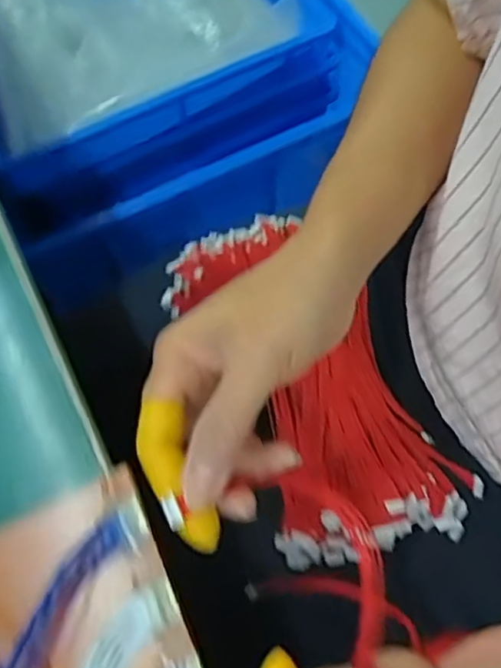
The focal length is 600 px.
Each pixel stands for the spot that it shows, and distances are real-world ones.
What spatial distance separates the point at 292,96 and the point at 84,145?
0.921 ft

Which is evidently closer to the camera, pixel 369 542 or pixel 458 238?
pixel 458 238

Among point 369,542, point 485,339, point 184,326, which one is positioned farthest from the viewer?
point 369,542

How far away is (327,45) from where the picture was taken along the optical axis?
0.738 metres

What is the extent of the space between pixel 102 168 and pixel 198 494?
0.538 meters

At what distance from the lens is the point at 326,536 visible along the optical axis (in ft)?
1.250

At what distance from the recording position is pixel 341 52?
2.513 ft

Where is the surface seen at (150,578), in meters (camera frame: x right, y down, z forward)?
(-0.037, 0.092, 0.251)

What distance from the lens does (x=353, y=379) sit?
40.6 centimetres

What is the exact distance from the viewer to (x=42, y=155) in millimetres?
640

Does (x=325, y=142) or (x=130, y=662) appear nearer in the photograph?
(x=130, y=662)

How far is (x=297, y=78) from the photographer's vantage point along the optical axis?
2.431 ft

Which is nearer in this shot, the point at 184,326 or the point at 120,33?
the point at 184,326

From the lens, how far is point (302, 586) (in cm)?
35.8

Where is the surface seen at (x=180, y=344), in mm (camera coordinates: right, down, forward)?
(-31, 4, 281)

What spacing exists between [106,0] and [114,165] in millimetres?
225

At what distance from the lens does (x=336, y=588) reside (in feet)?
1.133

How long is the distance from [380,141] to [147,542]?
239mm

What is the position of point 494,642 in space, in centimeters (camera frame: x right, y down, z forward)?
(10.0, 12.4, 25.5)

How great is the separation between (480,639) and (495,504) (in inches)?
4.71

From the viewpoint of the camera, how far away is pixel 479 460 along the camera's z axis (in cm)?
37.7

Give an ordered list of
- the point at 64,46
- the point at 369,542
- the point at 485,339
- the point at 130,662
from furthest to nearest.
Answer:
1. the point at 64,46
2. the point at 369,542
3. the point at 485,339
4. the point at 130,662

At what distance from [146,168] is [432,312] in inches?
19.83
